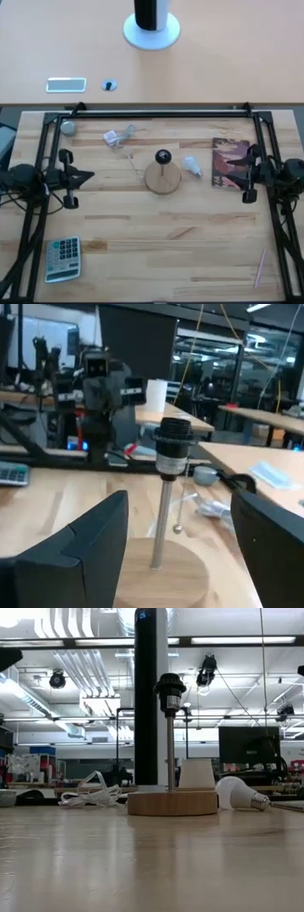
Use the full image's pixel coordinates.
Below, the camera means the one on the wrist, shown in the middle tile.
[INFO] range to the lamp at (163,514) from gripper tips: 229 millimetres
